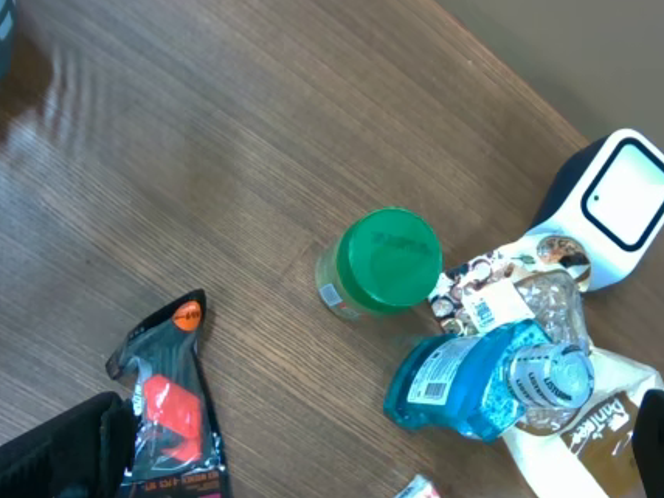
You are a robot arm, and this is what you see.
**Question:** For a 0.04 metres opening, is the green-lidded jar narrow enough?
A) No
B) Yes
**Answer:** A)

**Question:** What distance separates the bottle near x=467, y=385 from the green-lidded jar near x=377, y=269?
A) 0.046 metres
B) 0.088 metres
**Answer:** B)

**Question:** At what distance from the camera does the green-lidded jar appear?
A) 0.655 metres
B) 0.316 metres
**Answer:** B)

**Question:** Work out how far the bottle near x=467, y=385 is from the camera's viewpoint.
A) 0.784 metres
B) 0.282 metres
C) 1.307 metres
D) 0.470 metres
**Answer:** B)

